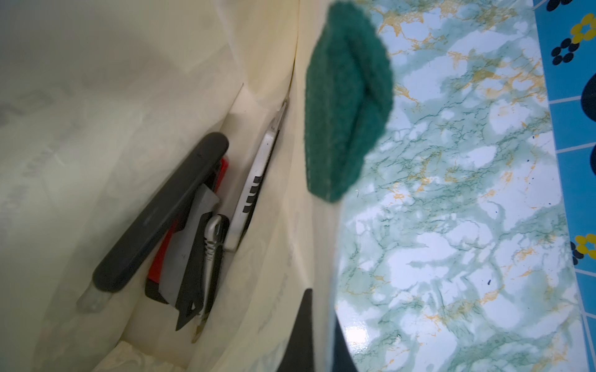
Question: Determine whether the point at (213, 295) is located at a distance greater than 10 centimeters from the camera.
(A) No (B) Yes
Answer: B

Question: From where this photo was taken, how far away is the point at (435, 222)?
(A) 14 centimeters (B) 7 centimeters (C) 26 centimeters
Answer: C

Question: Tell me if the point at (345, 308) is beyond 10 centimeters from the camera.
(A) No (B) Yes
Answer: B

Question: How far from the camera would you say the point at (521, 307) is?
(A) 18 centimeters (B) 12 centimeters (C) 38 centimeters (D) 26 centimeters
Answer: D

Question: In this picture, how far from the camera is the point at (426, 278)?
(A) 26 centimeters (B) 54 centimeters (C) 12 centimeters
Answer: A

